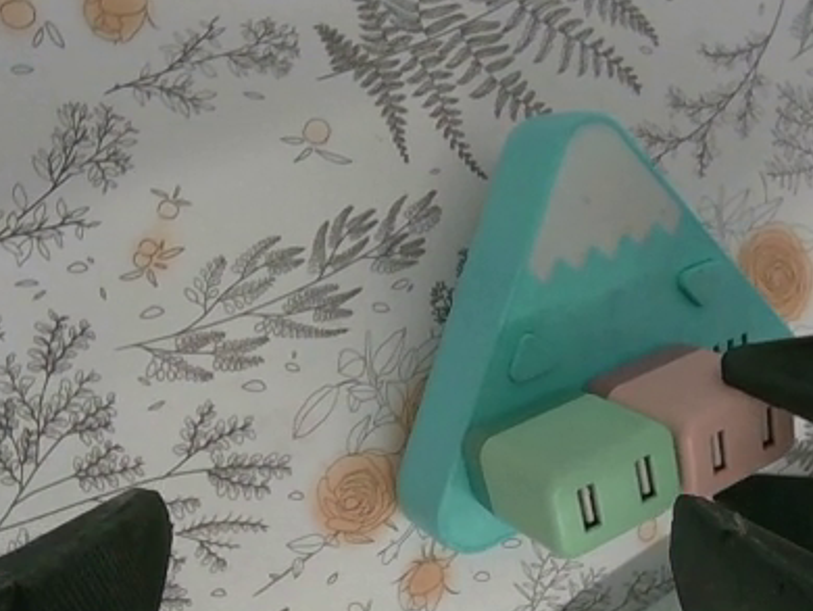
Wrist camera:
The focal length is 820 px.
[request] Suppose the gripper grabbed at its current spot and missed the teal power strip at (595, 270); from the camera's view, was the miss to the right or left of the teal power strip?
[reply] left
[request] If a wipe transition reveals the image starting from the left edge, is the gripper revealed before or after the pale green plug?
[reply] before
[request] Reading the picture as a north-up map, is the pale green plug further north than the teal power strip?
[reply] no
[request] Which half of the frame is the worse place to drop a tool that must not touch the pale green plug, right or left?
[reply] right
[request] If the wrist turned the camera away from the teal power strip, would it be turning left or right?
[reply] left
